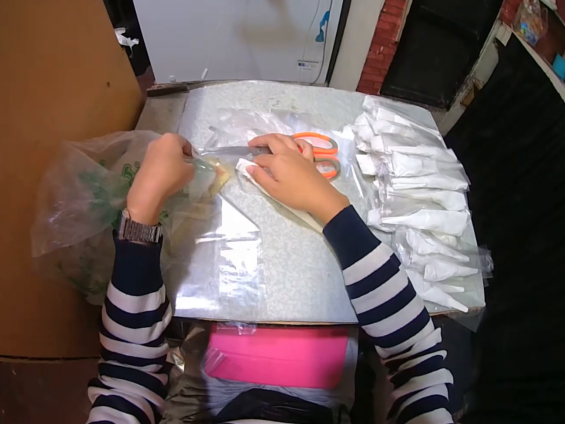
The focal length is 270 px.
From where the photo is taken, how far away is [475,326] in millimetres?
325

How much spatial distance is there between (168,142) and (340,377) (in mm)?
467

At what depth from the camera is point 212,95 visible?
1.527 ft

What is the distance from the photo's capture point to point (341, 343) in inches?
16.84

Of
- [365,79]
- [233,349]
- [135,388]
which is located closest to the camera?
[135,388]

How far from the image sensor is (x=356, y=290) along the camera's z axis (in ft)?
0.99

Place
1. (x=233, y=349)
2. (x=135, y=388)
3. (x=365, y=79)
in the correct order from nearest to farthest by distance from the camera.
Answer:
(x=135, y=388) → (x=233, y=349) → (x=365, y=79)

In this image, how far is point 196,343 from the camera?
41.6 centimetres

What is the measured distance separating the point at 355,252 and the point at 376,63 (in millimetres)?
940

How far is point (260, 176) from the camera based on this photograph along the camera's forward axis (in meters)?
0.35

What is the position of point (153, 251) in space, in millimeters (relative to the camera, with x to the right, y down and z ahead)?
(-135, 42, 257)

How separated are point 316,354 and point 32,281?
43.0cm

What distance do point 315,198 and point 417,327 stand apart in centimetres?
19.5

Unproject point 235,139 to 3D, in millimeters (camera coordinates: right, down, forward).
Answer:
(-70, -112, 398)

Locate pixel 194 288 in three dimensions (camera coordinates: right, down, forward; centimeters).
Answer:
(-10.7, 9.7, 31.1)

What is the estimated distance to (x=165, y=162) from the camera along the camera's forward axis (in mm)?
257

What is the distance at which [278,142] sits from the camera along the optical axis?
0.36 meters

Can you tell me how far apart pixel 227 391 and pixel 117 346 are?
0.762 feet

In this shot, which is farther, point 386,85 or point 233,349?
point 386,85

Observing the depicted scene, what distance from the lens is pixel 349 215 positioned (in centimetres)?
30.2

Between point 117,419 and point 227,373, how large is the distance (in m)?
0.25
